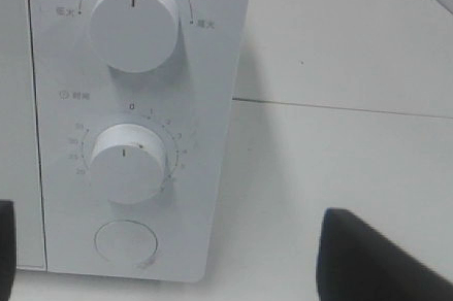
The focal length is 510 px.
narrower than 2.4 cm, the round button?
No.
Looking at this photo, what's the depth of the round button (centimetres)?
Approx. 29.1 cm.
